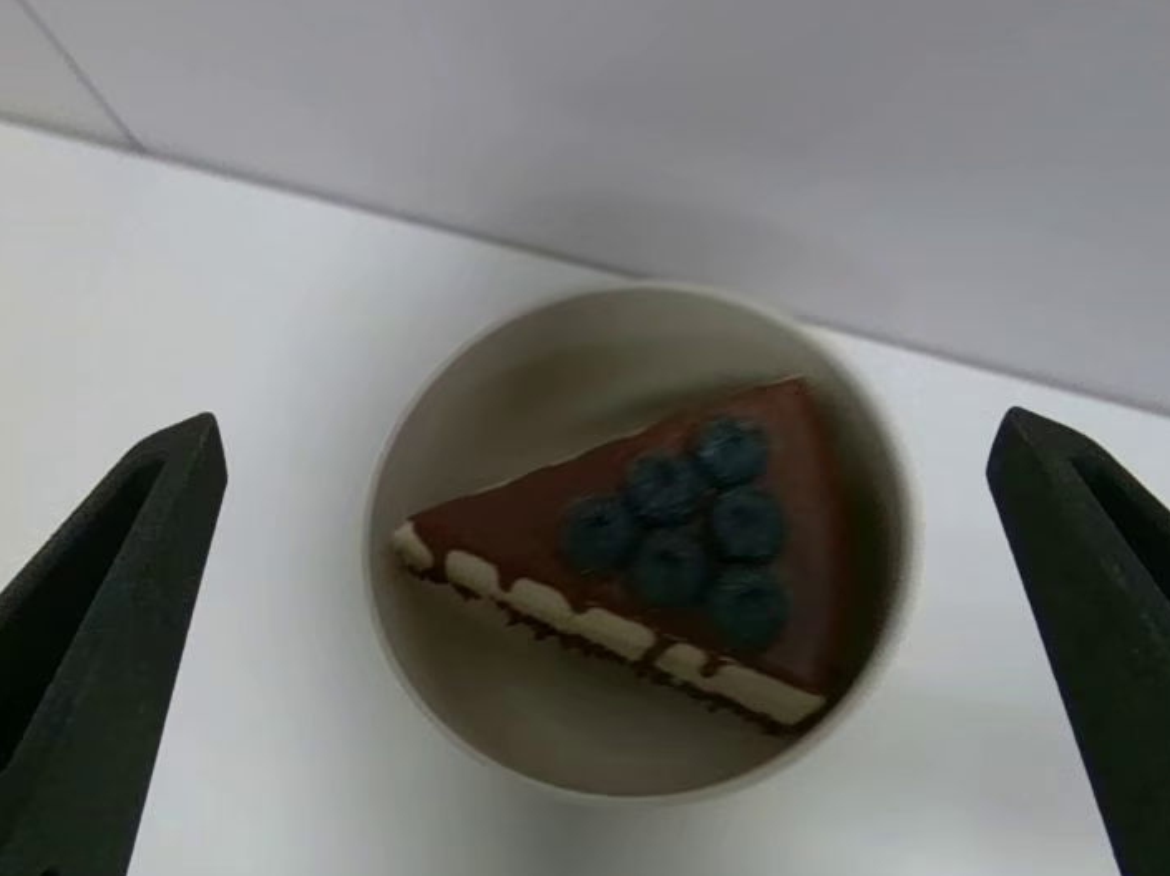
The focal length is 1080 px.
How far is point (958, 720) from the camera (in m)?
0.270
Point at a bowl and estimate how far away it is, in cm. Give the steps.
Location: (623, 352)
Edges: (638, 284), (638, 798)
Apparent size = 798 - 284 = 514 px
Real size ~ 13.1 cm
Depth = focal length * real size / apparent size = 1080 * 13.1 / 514 = 27.5 cm
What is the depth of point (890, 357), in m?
0.315
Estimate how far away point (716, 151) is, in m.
0.266
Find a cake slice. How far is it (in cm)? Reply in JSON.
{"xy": [659, 548], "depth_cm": 26.2}
